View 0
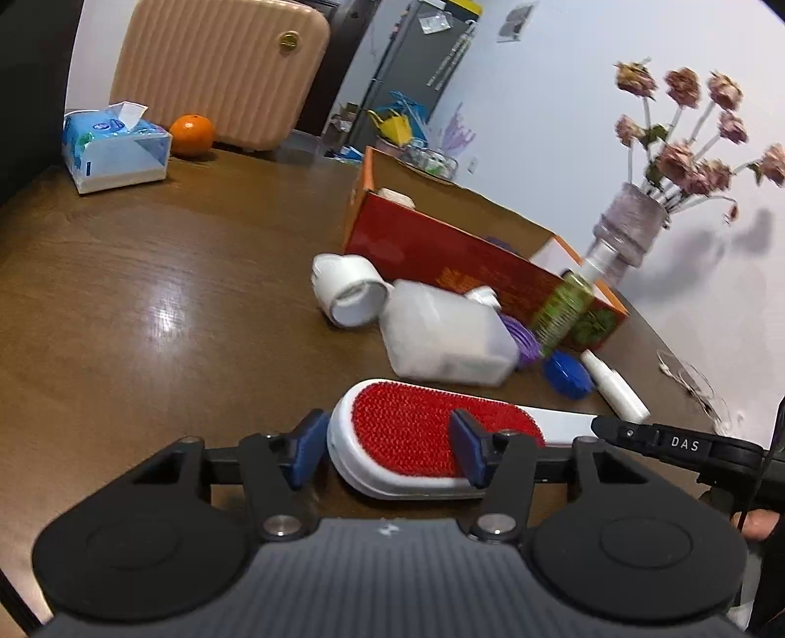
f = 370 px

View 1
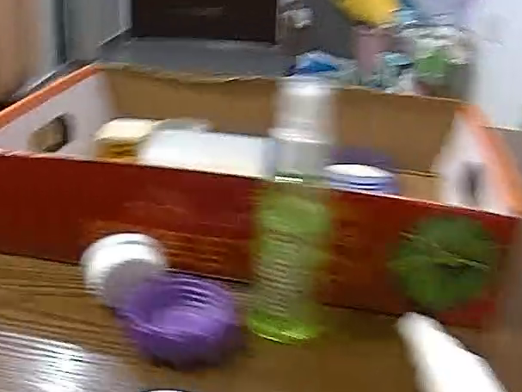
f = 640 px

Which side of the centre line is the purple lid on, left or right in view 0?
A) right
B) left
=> A
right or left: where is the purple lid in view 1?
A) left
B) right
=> A
